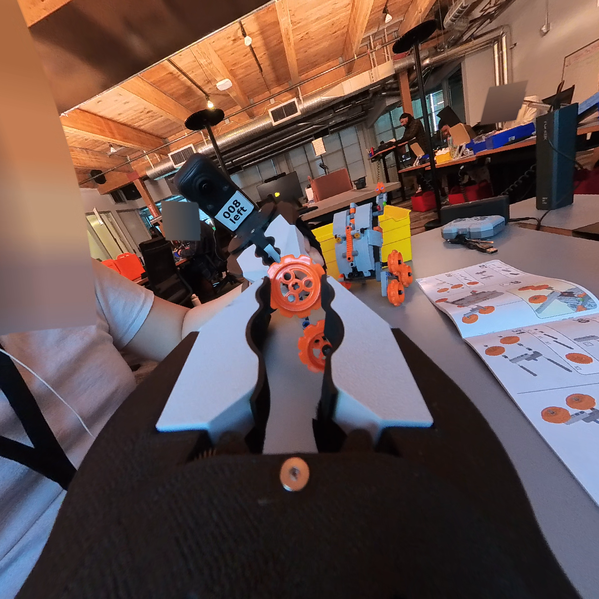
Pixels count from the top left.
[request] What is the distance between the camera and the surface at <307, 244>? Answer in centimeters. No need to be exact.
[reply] 24 cm
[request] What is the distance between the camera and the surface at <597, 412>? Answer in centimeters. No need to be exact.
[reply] 17 cm
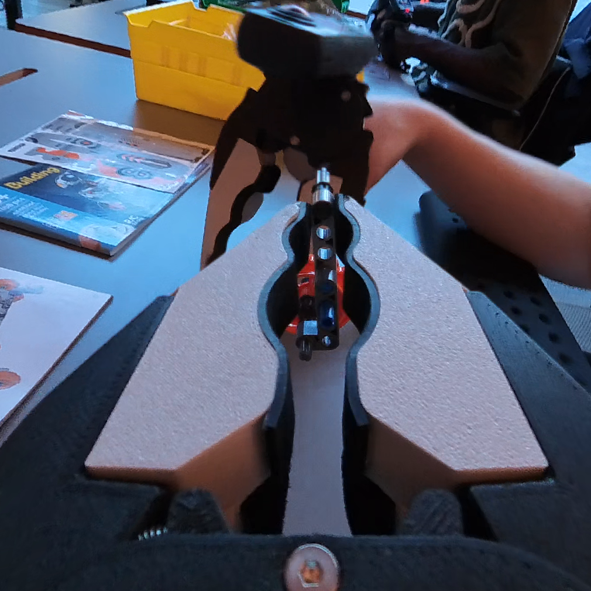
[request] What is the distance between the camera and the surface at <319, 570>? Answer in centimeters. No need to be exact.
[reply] 6 cm
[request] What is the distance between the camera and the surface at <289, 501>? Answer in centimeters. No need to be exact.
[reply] 23 cm
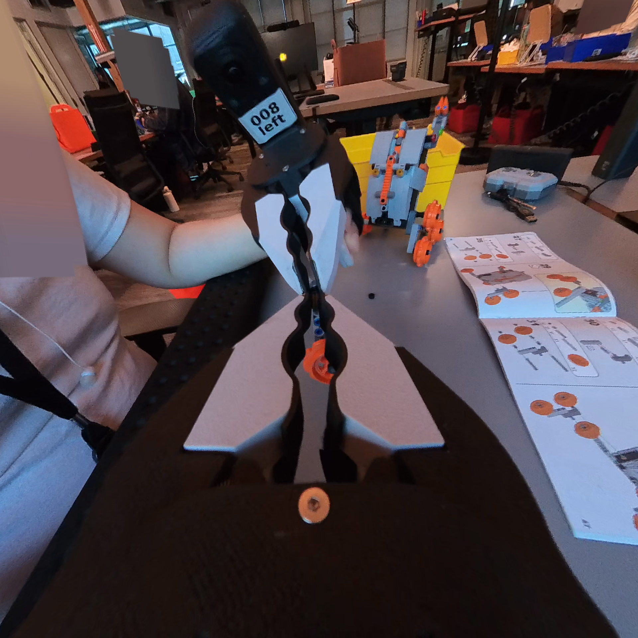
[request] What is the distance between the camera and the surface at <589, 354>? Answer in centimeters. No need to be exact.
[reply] 23 cm
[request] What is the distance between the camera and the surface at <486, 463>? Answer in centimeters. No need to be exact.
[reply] 6 cm
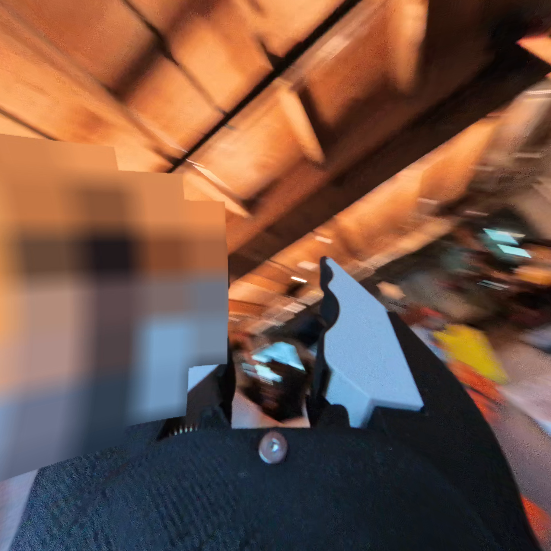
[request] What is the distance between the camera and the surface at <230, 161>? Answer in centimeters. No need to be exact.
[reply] 303 cm
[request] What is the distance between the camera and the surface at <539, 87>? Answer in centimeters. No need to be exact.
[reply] 302 cm
